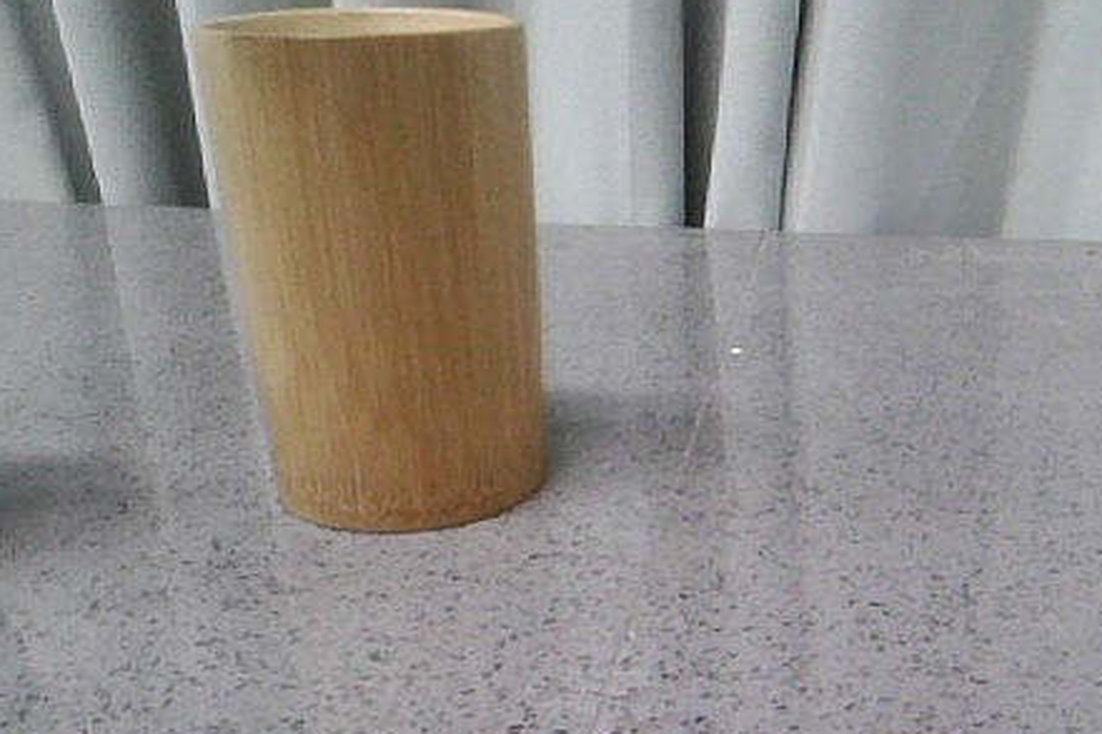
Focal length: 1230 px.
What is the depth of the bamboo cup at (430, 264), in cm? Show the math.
Physical size ~ 7.6 cm
Edge pixels: (240, 277), (535, 257)
Size in the image = sqrt((535 - 240)**2 + (277 - 257)**2) = 296 px
Distance = focal length * physical size / size in the image = 1230 * 7.6 / 296 = 31.6 cm
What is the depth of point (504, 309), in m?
0.33
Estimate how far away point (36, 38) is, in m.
0.68
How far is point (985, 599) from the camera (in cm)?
30.8
